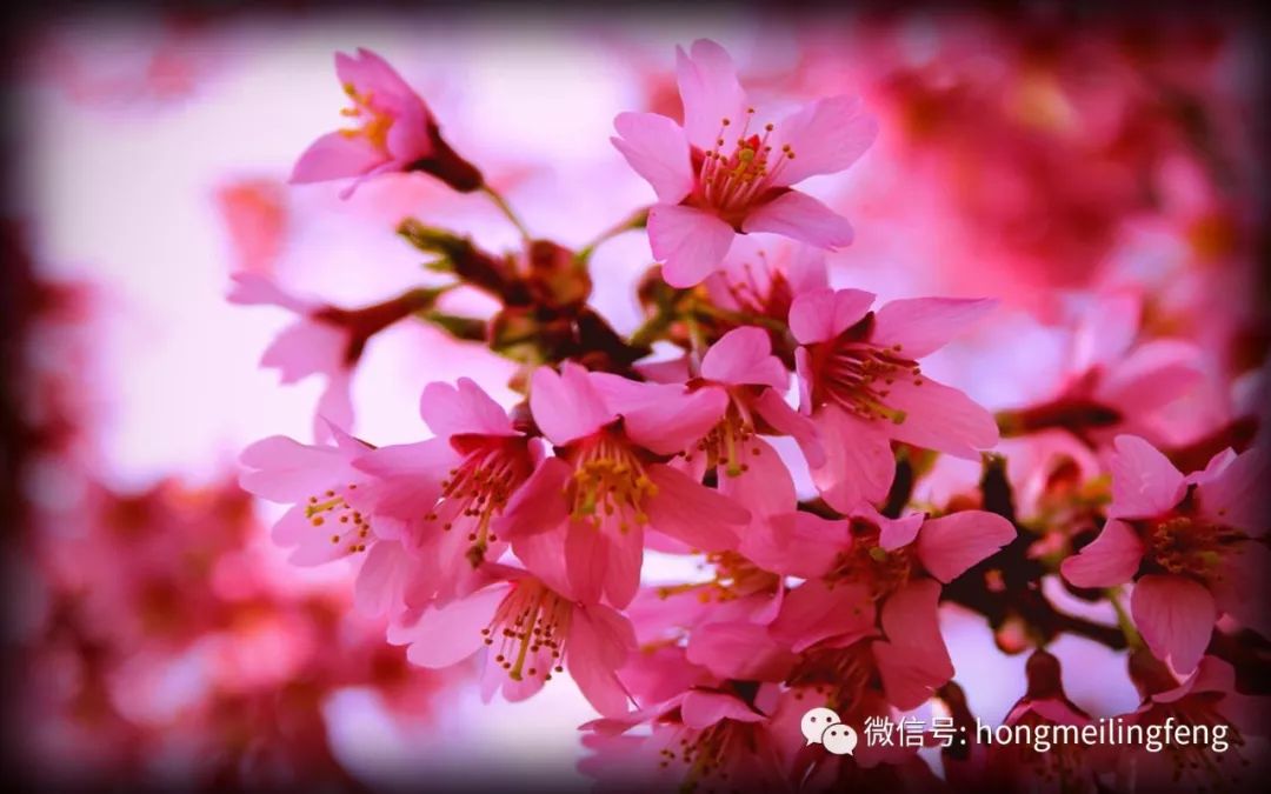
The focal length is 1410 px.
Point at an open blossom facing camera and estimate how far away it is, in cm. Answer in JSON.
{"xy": [734, 167], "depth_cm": 14.1}
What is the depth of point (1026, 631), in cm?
14.9
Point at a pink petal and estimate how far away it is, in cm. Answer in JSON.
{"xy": [912, 646], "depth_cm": 13.9}
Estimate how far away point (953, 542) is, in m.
0.138
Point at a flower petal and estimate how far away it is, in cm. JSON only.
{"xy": [925, 322], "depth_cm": 14.1}
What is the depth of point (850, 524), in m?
0.138
